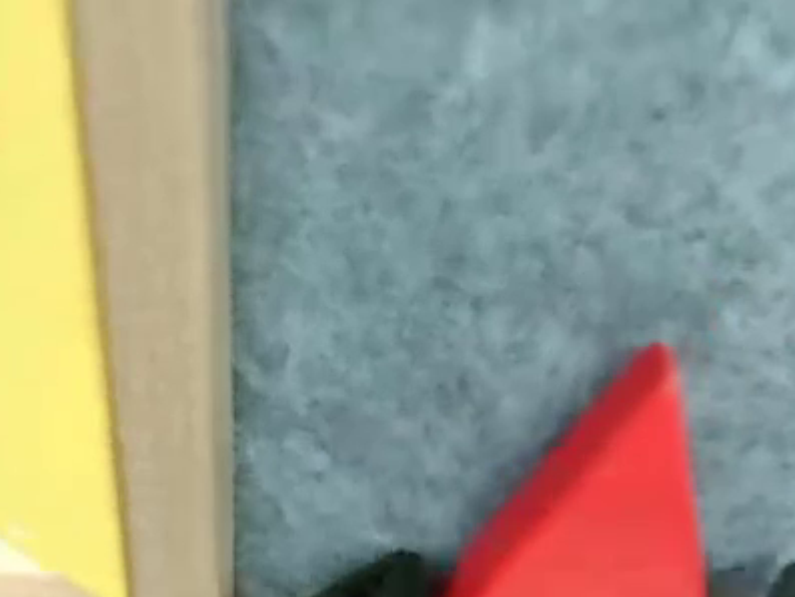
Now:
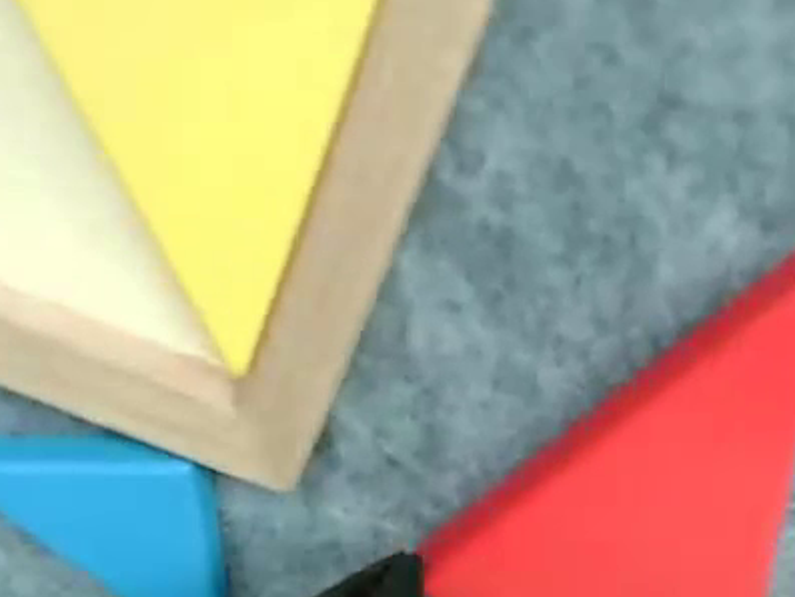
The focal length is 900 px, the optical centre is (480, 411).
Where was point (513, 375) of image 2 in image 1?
[397, 518]
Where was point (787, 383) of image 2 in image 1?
[664, 495]
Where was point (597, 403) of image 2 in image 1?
[495, 521]
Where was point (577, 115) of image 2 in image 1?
[363, 290]
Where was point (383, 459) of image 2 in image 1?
out of view
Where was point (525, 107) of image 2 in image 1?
[307, 296]
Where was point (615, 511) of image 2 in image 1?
out of view
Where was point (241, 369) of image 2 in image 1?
out of view
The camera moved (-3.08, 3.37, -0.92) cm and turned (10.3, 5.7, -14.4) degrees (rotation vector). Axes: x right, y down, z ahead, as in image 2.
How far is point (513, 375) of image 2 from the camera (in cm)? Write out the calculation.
Same point in image 1: (397, 518)
Lens distortion: small
With the camera's turn undone = (397, 518) rotated by (-10.3, -5.7, 14.4) degrees = (255, 652)
Shift in y = 652 - 375 = 277 px
Pixels from centre = 652 - 411 = 241 px
Depth = (focal length * move down - pixels from centre * move ahead) / shift = (900 * 3.37 - 241 * (-0.92)) / 277 = (3033 - (-221.72)) / 277 = 3254.72 / 277 = 11.7 cm
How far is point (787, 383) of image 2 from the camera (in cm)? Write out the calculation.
Same point in image 1: (664, 495)
Lens distortion: small
With the camera's turn undone = (664, 495) rotated by (-10.3, -5.7, 14.4) degrees = (530, 692)
Shift in y = 692 - 383 = 309 px
Pixels from centre = 692 - 411 = 281 px
Depth = (focal length * move down - pixels from centre * move ahead) / shift = (900 * 3.37 - 281 * (-0.92)) / 309 = (3033 - (-258.52)) / 309 = 3291.52 / 309 = 10.7 cm
